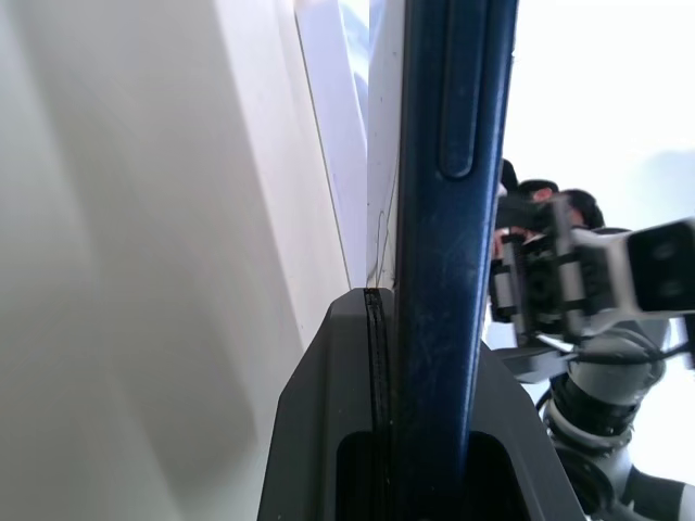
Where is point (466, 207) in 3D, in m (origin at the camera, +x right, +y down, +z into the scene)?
(0.015, -0.007, 0.053)

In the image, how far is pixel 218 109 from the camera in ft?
0.513

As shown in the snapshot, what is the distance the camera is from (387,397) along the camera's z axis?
6.2 cm

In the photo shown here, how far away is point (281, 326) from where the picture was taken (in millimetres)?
176

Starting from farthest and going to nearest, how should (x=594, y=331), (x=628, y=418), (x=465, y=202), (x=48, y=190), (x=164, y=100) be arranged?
1. (x=628, y=418)
2. (x=594, y=331)
3. (x=164, y=100)
4. (x=48, y=190)
5. (x=465, y=202)

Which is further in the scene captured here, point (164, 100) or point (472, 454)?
point (164, 100)

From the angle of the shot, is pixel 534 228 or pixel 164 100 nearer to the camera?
pixel 164 100

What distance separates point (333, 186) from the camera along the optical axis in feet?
0.831

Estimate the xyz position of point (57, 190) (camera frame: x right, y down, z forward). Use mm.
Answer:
(-64, -16, 92)

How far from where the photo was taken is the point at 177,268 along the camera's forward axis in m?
0.124

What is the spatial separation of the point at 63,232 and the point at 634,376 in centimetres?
32.9

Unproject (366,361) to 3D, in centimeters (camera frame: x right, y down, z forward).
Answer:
(0.3, 1.5, 6.6)

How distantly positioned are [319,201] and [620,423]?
10.63 inches

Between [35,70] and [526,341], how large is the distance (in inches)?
8.94

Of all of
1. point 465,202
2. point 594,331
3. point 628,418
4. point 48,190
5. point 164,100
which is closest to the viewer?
point 465,202

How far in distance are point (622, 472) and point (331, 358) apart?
36.5 cm

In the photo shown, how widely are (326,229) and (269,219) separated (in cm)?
6.8

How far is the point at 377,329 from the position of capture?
0.234 feet

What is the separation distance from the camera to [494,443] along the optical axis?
60mm

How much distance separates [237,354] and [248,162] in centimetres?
7.6

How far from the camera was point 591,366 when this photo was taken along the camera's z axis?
0.968 ft

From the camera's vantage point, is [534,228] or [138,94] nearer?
[138,94]

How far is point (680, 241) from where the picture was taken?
0.624 feet
